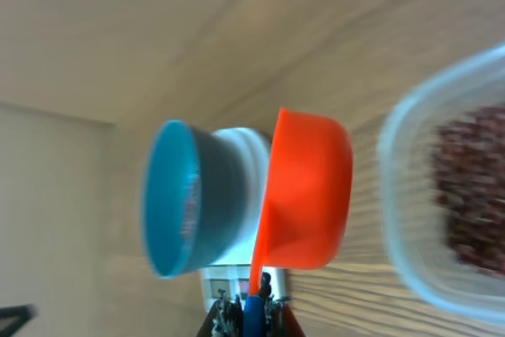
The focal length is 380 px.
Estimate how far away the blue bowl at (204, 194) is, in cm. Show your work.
True size ≈ 13.8 cm
Opposite edges: (180, 273), (206, 132)
Apparent size = √((206 - 180)² + (273 - 132)²) = 143 px
Distance = focal length · true size / apparent size = 380 · 13.8 / 143 = 36.7 cm
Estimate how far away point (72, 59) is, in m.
0.74
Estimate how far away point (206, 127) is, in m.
0.58
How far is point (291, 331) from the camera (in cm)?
7.5
